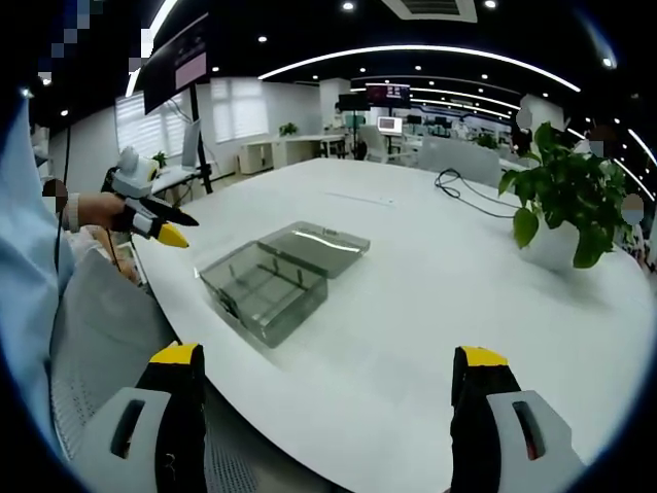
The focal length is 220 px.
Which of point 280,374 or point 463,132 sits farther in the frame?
point 463,132

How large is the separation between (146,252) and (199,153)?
0.688m

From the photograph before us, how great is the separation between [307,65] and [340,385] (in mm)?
5883

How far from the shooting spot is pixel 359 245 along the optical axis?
0.365 m

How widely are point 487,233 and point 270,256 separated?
50.0 centimetres

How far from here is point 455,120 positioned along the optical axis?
4518mm

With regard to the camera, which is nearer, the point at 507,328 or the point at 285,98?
the point at 507,328

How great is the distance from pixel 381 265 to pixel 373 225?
0.478 ft

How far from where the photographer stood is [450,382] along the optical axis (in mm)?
170

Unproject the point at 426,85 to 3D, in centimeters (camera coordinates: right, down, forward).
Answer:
(266.3, -440.7, 429.1)

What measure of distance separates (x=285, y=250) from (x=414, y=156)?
8.110 ft

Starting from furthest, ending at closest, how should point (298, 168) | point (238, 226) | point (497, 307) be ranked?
1. point (298, 168)
2. point (238, 226)
3. point (497, 307)

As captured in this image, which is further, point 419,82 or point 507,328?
point 419,82

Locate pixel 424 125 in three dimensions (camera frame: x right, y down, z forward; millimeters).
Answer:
(2714, -3464, 5049)

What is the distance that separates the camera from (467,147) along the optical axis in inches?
35.41

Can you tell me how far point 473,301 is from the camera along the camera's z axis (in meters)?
0.264

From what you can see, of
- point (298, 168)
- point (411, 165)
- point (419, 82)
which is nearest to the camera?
point (298, 168)

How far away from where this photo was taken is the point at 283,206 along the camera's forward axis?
611 mm

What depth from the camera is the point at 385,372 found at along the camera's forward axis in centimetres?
19.5

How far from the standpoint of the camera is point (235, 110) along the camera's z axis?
4036mm

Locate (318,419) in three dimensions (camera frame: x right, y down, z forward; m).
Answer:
(-0.009, 0.160, 0.155)

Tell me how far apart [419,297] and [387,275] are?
66 mm

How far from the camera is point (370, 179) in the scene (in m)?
0.835
